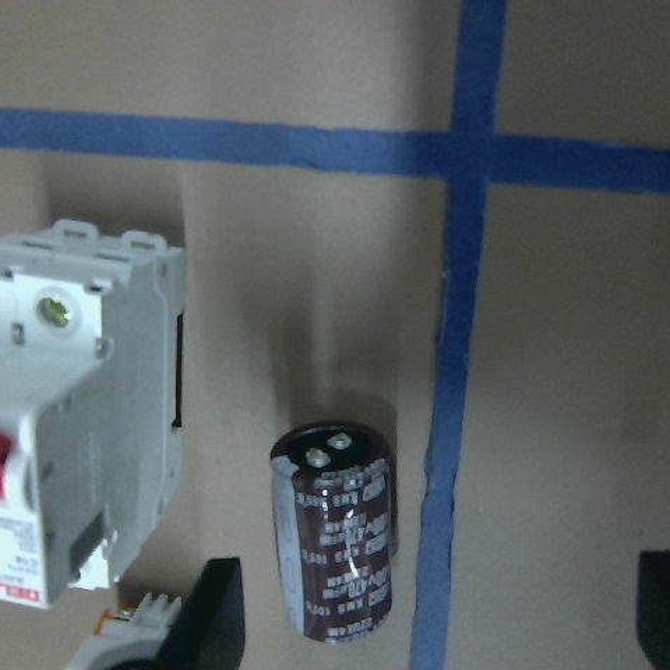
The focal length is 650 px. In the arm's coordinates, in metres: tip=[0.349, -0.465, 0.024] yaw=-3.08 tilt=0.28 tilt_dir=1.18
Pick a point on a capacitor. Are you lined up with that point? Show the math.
Capacitor: at (335, 531)
Spot straight below the gripper: (439, 503)
Error right in the picture: about -0.023 m
Error up in the picture: about 0.011 m, after correcting for the viewing angle (in raw pixels, the point is below the landing spot)
Picture right, in the arm's axes = (cos(yaw), sin(yaw)) = (cos(-3.08), sin(-3.08)) = (-0.998, -0.062)
Picture up, in the arm's axes = (-sin(yaw), cos(yaw)) = (0.062, -0.998)
Move = error right * picture right + error up * picture up = -0.023 * (-0.998, -0.062) + 0.011 * (0.062, -0.998) = (0.024, -0.010) m
Goal = tip + move = (0.349, -0.465) + (0.024, -0.010) = (0.373, -0.475) m
Distance to move = sqrt(0.024^2 + (-0.010)^2) = 0.026 m
Lined up (within 0.02 m)? 0.026 >= 0.02, so no
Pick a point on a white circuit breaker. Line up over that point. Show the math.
White circuit breaker: at (48, 447)
Spot straight below the gripper: (439, 503)
Error right in the picture: about -0.069 m
Error up in the picture: about 0.050 m
Picture right, in the arm's axes = (cos(yaw), sin(yaw)) = (cos(-3.08), sin(-3.08)) = (-0.998, -0.062)
Picture up, in the arm's axes = (-sin(yaw), cos(yaw)) = (0.062, -0.998)
Move = error right * picture right + error up * picture up = -0.069 * (-0.998, -0.062) + 0.050 * (0.062, -0.998) = (0.072, -0.046) m
Goal = tip + move = (0.349, -0.465) + (0.072, -0.046) = (0.421, -0.511) m
Distance to move = sqrt(0.072^2 + (-0.046)^2) = 0.085 m
Lined up already (within 0.02 m)? 0.085 >= 0.02, so no
